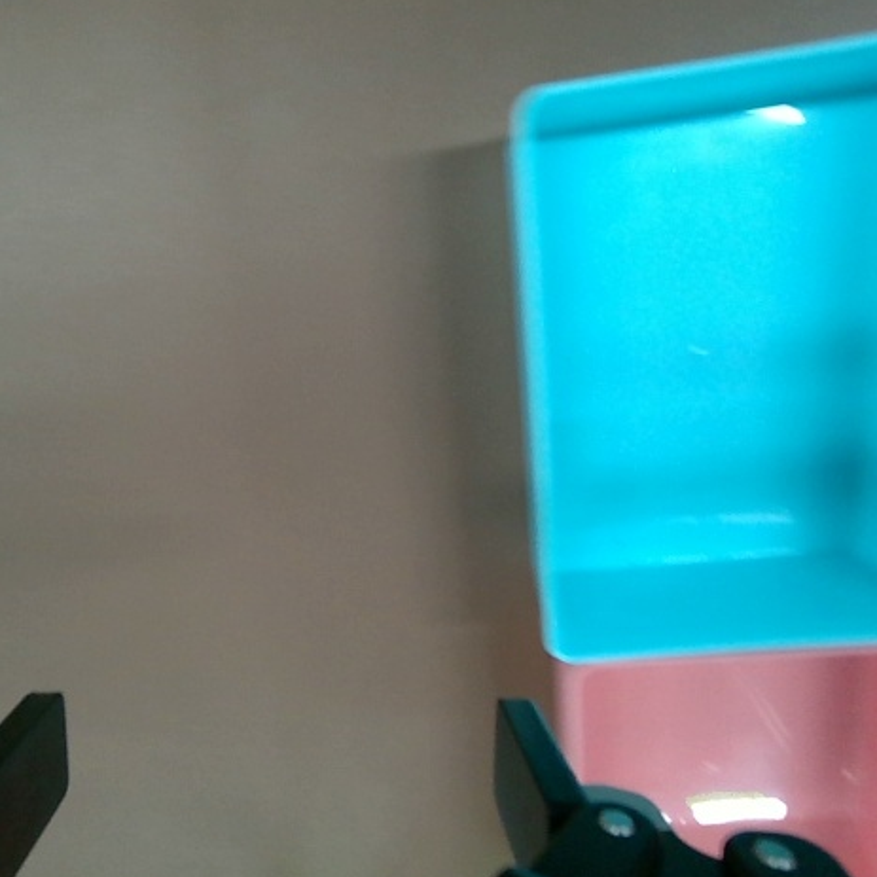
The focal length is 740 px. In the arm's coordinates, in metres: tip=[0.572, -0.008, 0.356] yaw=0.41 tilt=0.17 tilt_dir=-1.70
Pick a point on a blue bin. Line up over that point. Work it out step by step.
Blue bin: pixel (730, 216)
Going straight down, the gripper lands at: (361, 398)
Error right in the image ≈ 0.234 m
Error up in the image ≈ 0.119 m
Image right, in the arm's axes = (cos(yaw), sin(yaw)) = (cos(0.41), sin(0.41)) = (0.917, 0.399)
Image up, in the arm's axes = (-sin(yaw), cos(yaw)) = (-0.399, 0.917)
Move = error right * image right + error up * image up = 0.234 * (0.917, 0.399) + 0.119 * (-0.399, 0.917) = (0.167, 0.202) m
Goal = tip + move = (0.572, -0.008) + (0.167, 0.202) = (0.739, 0.194) m
Distance to move = sqrt(0.167^2 + 0.202^2) = 0.262 m
Already lined up (within 0.02 m)? 0.262 >= 0.02, so no
